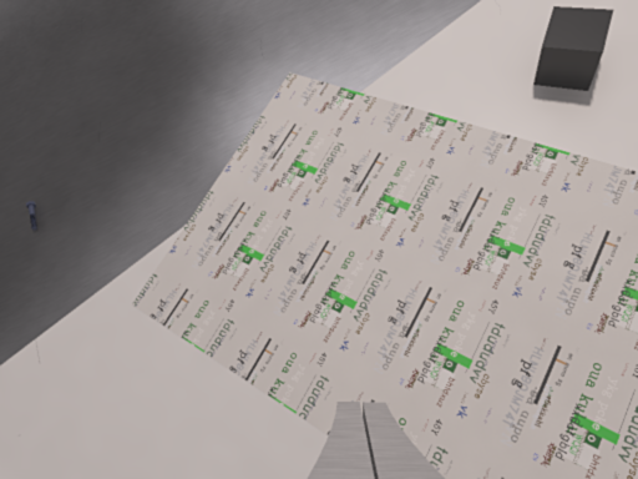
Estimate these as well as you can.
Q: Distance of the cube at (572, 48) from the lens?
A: The camera is 0.264 metres from the cube at (572, 48).
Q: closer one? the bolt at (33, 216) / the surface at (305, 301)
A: It looks like the surface at (305, 301) is nearer.
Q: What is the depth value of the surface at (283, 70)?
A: It's roughly 0.363 metres from the lens.
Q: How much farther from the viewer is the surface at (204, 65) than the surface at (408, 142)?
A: Looks like 0.084 metres.
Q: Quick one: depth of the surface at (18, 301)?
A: Close to 0.339 metres.
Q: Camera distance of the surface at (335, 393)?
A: The depth is 0.252 metres.
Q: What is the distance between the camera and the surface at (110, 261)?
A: It's 0.331 metres away.
